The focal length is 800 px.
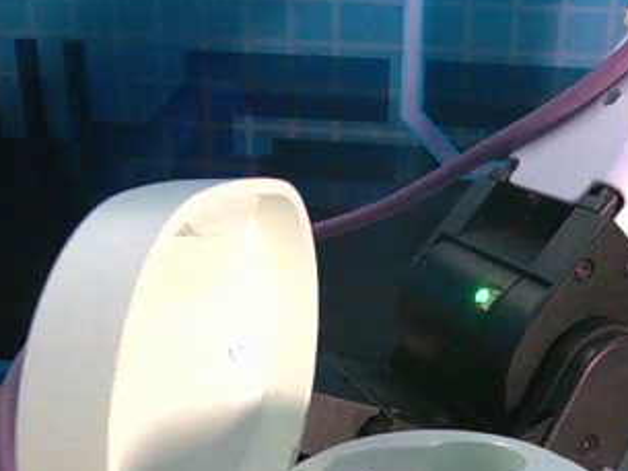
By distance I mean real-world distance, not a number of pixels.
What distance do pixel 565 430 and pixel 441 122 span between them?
19.59 inches

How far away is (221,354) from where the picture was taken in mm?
95

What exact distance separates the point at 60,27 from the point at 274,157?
20.9cm

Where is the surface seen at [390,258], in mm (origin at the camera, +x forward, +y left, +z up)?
(714, -69, -21)

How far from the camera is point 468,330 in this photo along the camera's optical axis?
226 mm

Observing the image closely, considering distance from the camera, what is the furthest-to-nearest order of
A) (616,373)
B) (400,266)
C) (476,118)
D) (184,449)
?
(400,266) > (476,118) > (616,373) > (184,449)

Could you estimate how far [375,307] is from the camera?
0.728 meters

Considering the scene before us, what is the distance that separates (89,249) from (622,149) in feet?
0.626

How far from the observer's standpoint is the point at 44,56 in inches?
29.15

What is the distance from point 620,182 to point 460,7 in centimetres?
46.3

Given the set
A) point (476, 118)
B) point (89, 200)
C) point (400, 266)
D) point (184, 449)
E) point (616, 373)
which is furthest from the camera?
point (89, 200)

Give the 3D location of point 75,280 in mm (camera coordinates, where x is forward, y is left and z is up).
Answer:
(64, 18, -4)

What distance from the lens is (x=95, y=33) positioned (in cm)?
72.5

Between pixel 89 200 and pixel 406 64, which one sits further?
pixel 89 200

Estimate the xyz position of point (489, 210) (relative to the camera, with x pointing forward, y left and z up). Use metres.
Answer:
(0.251, -0.055, 0.008)

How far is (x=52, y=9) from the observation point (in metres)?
0.728

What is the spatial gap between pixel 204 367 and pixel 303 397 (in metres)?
0.022

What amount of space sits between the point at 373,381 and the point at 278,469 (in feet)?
0.461

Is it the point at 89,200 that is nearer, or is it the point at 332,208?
the point at 332,208

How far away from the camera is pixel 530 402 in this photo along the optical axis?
0.685ft

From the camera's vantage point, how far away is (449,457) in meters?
0.092

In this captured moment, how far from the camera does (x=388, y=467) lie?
0.093 metres
